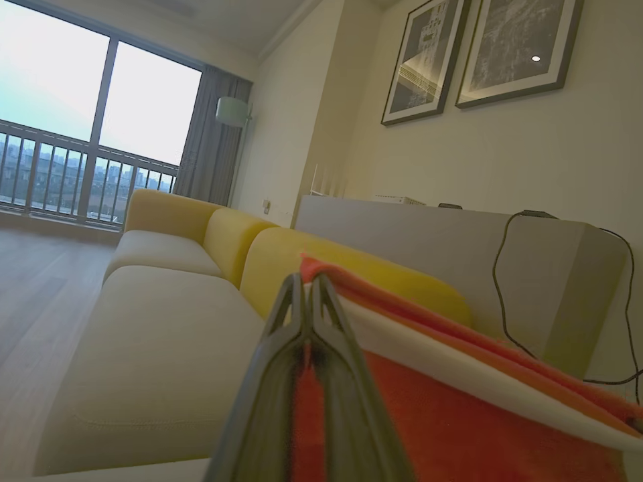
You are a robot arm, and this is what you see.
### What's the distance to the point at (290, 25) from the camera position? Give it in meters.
2.80 meters

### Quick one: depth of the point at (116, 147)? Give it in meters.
3.33 meters

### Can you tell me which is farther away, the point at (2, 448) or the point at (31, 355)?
The point at (31, 355)

